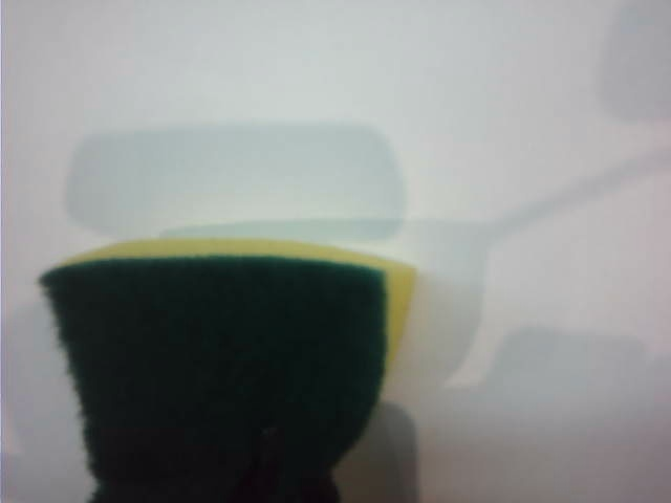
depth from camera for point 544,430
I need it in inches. 4.2 inches.
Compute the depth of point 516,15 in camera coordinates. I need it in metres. 0.098 metres.
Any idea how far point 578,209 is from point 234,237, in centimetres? 8.0 centimetres.
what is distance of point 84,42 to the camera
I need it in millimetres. 127 millimetres.
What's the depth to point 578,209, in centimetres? 9.9 centimetres.
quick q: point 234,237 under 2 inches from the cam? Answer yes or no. No.
